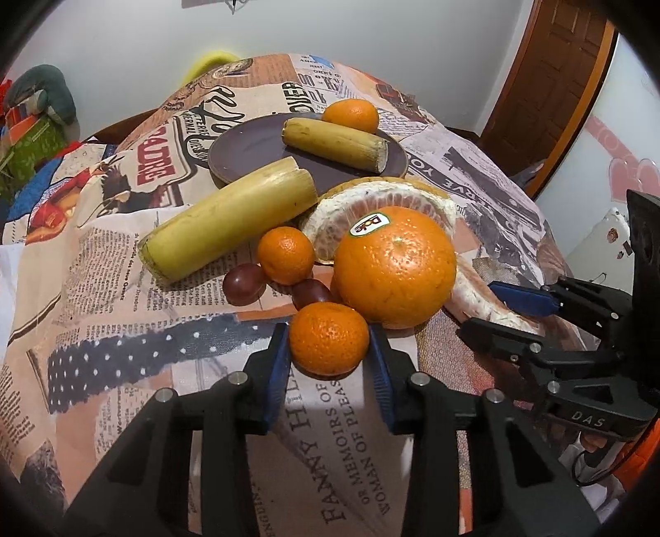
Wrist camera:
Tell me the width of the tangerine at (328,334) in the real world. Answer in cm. Looks like 3.5 cm.
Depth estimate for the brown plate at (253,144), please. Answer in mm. 236 mm from the camera.
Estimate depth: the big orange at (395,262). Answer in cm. The camera is 11.2 cm from the big orange at (395,262).
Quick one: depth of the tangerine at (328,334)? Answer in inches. About 4.0 in from the camera.
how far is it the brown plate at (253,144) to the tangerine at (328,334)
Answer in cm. About 22.2 cm, straight-line.
